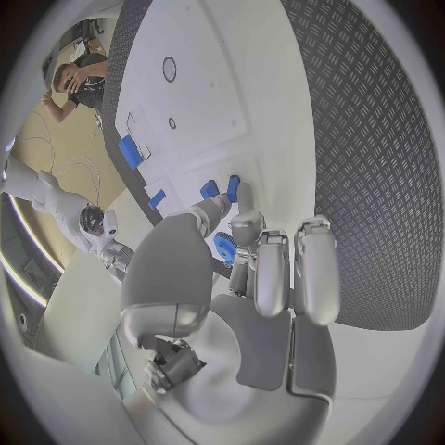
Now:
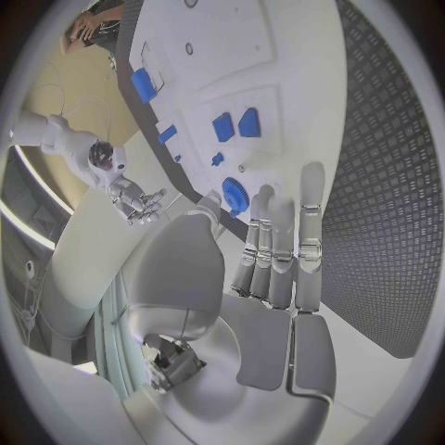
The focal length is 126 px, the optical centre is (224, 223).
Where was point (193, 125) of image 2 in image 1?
[181, 191]
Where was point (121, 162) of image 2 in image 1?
[113, 227]
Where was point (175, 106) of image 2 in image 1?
[163, 173]
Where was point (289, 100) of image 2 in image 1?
[265, 164]
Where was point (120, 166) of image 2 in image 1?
[112, 231]
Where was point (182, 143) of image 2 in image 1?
[172, 206]
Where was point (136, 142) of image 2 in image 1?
[125, 201]
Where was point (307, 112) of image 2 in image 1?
[281, 170]
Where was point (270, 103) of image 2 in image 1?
[249, 169]
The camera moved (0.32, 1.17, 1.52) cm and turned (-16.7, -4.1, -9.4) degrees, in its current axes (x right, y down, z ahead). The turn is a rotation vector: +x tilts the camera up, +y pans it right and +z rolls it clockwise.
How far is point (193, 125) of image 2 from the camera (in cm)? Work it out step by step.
Same point in image 1: (181, 191)
Lens distortion: too large to triangulate
Depth by eye ≈ 18.1 cm
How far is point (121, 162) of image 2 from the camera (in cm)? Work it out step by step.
Same point in image 1: (113, 227)
Lens distortion: too large to triangulate
Depth by eye ≈ 25.7 cm
